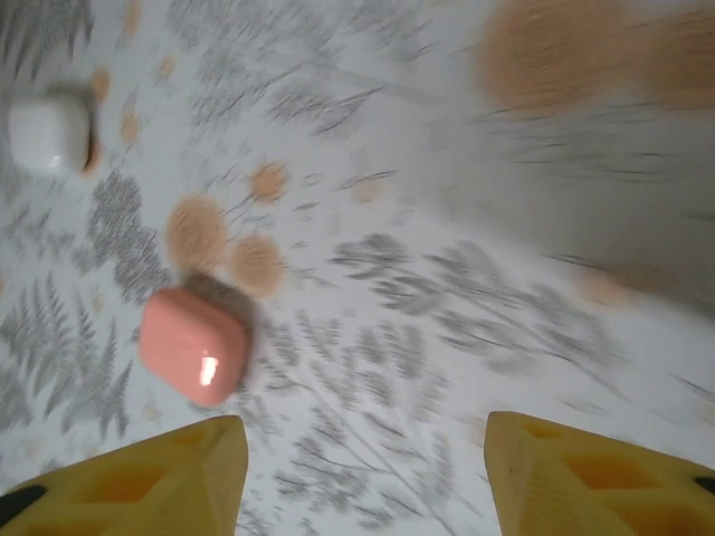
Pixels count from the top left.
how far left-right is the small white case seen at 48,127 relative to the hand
left 17.3 cm
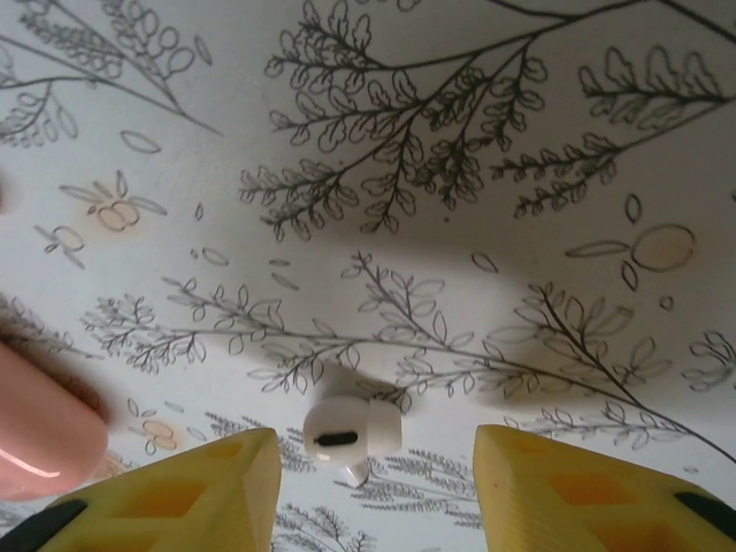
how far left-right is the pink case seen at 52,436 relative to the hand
left 7.9 cm
